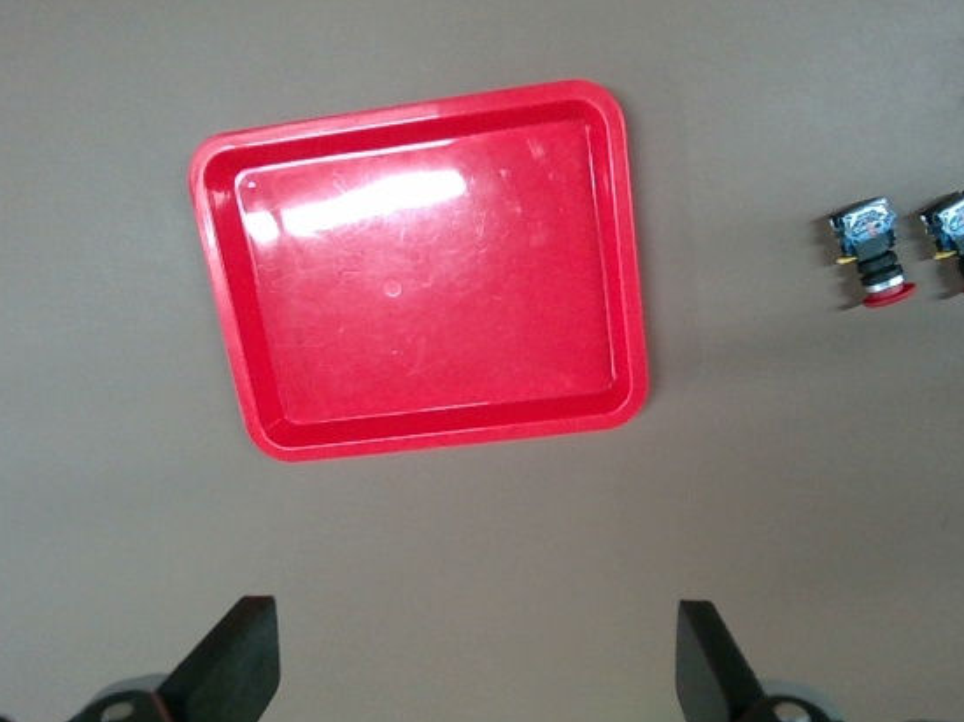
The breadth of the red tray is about 33.2 centimeters.
